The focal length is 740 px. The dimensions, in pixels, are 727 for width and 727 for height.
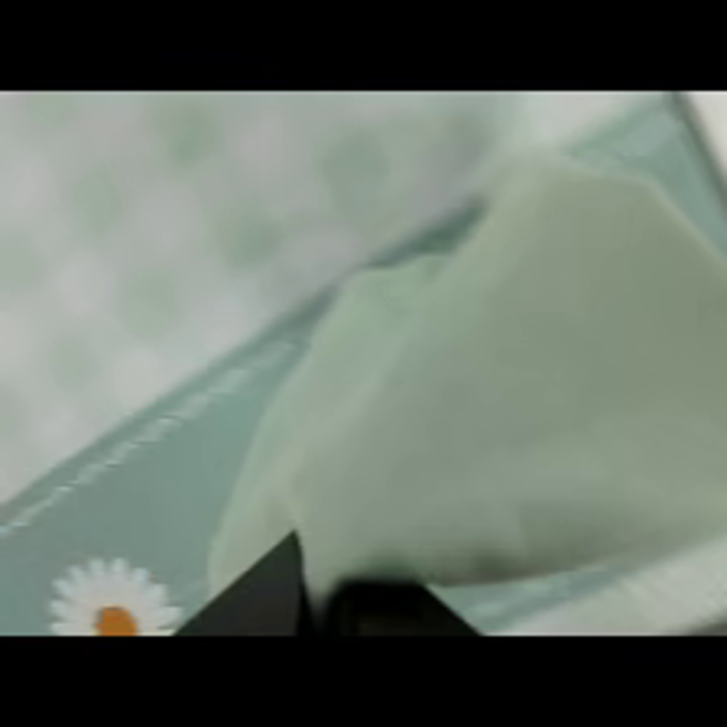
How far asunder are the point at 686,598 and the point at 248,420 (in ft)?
1.022

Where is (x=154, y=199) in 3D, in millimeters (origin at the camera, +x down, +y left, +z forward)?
(-142, 112, 517)

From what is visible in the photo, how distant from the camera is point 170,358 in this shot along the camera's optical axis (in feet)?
1.758

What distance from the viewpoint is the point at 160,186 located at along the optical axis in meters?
0.514

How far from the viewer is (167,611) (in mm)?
589

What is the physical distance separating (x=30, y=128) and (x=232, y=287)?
18.9 cm

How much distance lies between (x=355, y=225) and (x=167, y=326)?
0.153 m

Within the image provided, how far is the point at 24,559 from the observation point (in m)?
0.613

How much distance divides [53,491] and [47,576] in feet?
0.251

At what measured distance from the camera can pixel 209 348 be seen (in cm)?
52.6

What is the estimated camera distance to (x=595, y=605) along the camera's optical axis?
0.496m

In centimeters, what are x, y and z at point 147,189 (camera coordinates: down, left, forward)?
(-14.9, 11.7, 51.7)

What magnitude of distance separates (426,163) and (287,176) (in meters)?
0.092

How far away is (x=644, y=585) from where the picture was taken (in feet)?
1.592

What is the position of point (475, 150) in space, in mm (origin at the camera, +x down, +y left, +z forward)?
(-154, -97, 454)

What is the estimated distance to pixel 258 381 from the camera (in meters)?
0.519

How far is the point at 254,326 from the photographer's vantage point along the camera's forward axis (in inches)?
20.19

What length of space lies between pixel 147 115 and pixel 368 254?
0.595 feet
